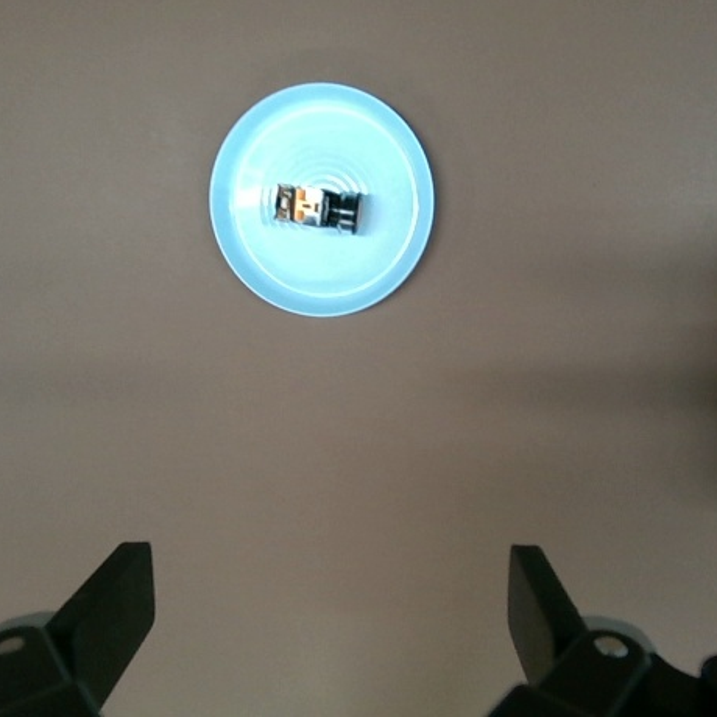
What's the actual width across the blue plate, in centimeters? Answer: 18.4
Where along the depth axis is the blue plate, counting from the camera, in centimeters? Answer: 48.9
